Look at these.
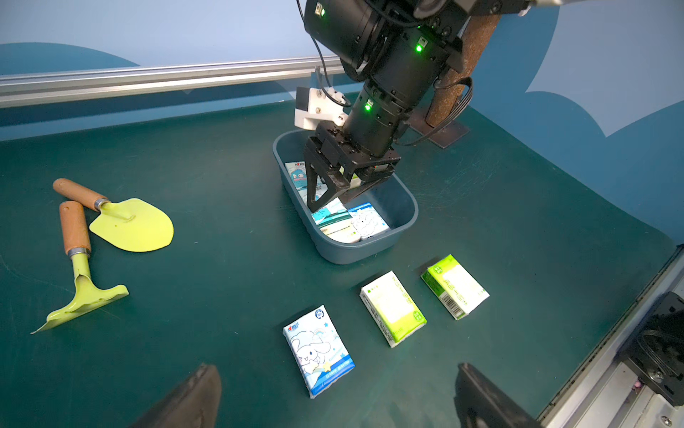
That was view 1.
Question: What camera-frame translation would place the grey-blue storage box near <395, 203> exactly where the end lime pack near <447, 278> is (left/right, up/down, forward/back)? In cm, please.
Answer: Right 5.4 cm; down 10.0 cm; back 6.5 cm.

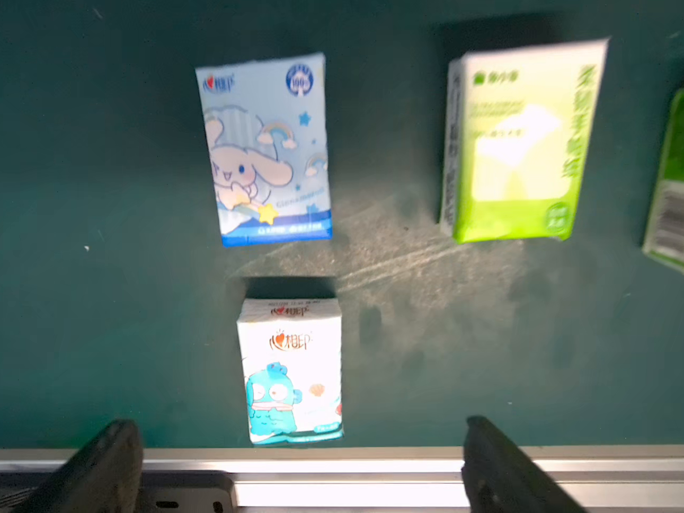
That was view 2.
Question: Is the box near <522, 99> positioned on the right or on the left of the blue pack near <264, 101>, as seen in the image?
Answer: Right.

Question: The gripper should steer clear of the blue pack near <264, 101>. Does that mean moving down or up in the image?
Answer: Down.

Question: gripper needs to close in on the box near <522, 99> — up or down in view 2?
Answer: Up.

